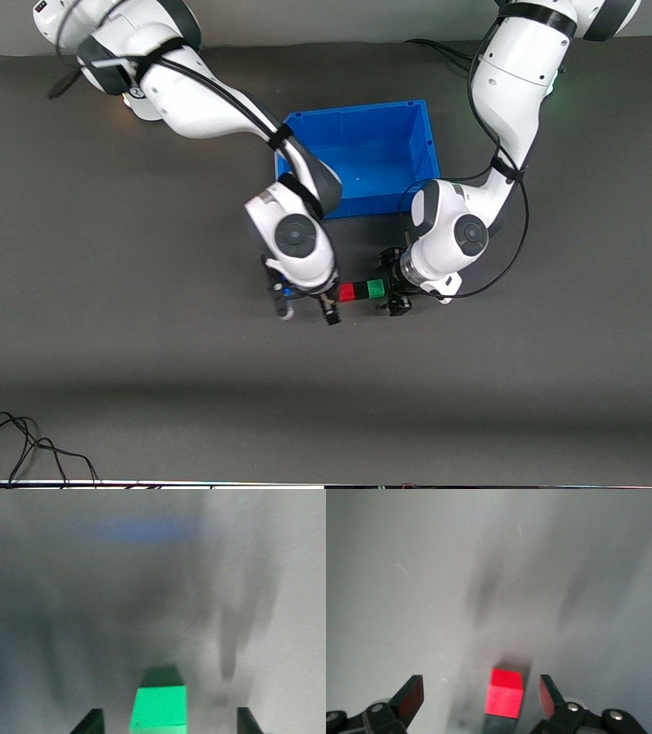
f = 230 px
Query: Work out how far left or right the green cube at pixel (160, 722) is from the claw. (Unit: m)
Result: 0.005 metres to the left.
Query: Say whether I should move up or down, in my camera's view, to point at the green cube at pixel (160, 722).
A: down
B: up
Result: B
